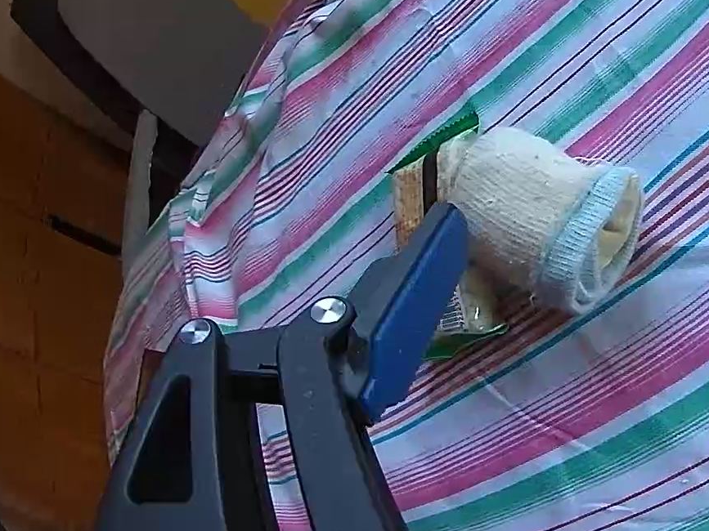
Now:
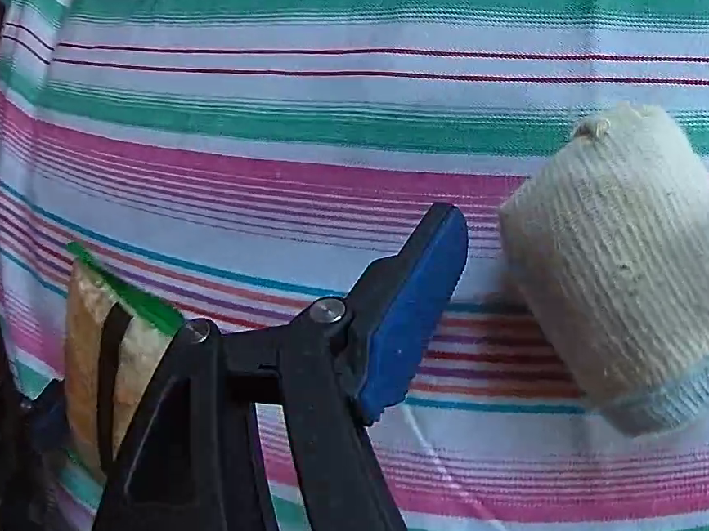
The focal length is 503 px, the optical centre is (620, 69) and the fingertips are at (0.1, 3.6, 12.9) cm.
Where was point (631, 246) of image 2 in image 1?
[489, 190]
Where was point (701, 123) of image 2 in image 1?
[554, 118]
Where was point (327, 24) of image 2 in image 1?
[367, 217]
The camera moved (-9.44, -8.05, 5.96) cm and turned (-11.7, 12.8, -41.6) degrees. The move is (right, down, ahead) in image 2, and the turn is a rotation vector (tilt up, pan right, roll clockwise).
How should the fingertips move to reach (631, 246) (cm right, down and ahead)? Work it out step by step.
Match in image 1: (489, 190)
Lens distortion: small
With the camera's turn undone = (489, 190) rotated by (11.7, -12.8, 41.6) degrees = (354, -69)
Shift in y = -69 - 246 = -315 px
Pixels from centre = -69 - 69 = -138 px
Depth = (focal length * move down - pixels from centre * move ahead) / shift = (503 * (-8.05) - (-138) * 5.96) / (-315) = (-4049.15 - (-822.48)) / (-315) = -3226.67 / (-315) = 10.2 cm
Right of the camera ~ 0.2 cm
Down from the camera ~ 3.8 cm
Offset = (right, down, depth) - fingertips = (0.2, 3.8, 10.2) - (0.1, 3.6, 12.9) = (0.1, 0.2, -2.7) cm
Is that point where the fingertips would close? maybe
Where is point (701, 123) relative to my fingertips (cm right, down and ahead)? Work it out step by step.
Match in image 1: (554, 118)
Lens distortion: small
With the camera's turn undone = (554, 118) rotated by (11.7, -12.8, 41.6) degrees = (462, -78)
Shift in x = 462 - 701 = -239 px
Pixels from centre = 462 - 620 = -158 px
Depth = (focal length * move right - pixels from centre * move ahead) / shift = (503 * (-9.44) - (-158) * 5.96) / (-239) = (-4748.32 - (-941.68)) / (-239) = -3806.64 / (-239) = 15.9 cm
Right of the camera = (x - centre x) * depth / focal length = (701 - 620) * 15.9 / 503 = 2.6 cm
Down from the camera = (y - centre y) * depth / focal length = (123 - 69) * 15.9 / 503 = 1.7 cm
Offset = (right, down, depth) - fingertips = (2.6, 1.7, 15.9) - (0.1, 3.6, 12.9) = (2.5, -1.9, 3.0) cm
Is that point where the fingertips would close? no
